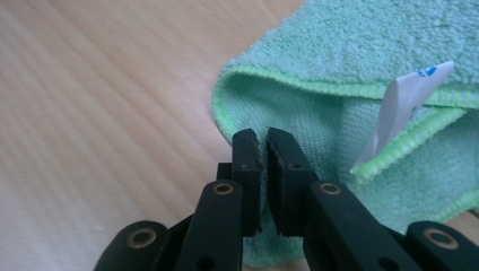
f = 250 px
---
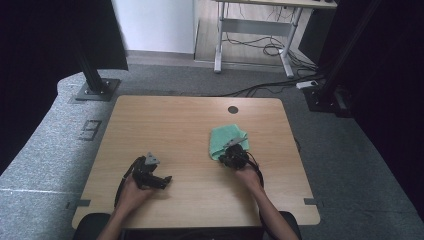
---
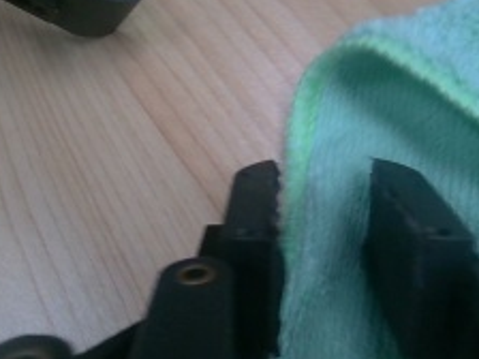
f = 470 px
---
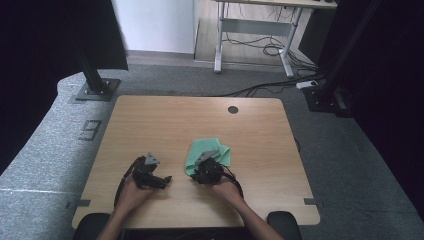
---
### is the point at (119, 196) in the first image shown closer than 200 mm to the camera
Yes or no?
yes

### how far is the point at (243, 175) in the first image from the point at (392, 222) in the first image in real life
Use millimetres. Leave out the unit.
61

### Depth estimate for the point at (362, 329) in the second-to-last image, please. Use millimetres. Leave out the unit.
89

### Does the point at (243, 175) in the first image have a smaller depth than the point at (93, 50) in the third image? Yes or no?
yes

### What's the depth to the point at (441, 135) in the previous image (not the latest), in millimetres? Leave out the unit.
104

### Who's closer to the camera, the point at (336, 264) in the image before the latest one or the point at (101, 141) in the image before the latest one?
point at (336, 264) in the image before the latest one

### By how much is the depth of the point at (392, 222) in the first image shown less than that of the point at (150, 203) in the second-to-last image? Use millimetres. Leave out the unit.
38

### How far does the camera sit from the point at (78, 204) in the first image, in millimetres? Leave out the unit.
110

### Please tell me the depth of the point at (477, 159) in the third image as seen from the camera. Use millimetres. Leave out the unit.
98

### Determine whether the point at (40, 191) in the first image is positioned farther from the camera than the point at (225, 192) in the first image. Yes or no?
yes

